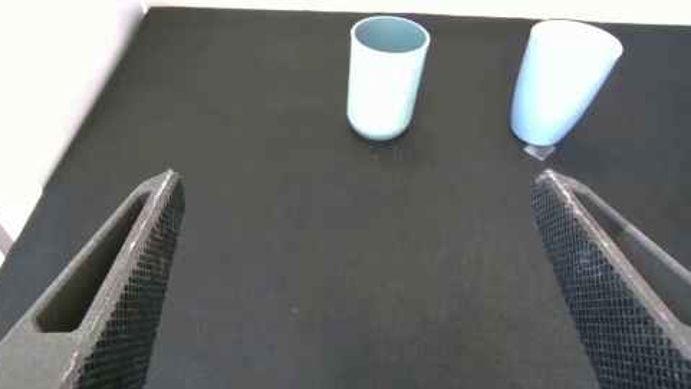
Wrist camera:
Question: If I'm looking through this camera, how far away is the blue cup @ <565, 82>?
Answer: About 427 millimetres from the camera.

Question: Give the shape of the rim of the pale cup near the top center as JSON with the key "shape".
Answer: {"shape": "round"}

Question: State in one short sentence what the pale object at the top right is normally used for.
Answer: It is normally used for holding drinks.

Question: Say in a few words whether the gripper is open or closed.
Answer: It is open.

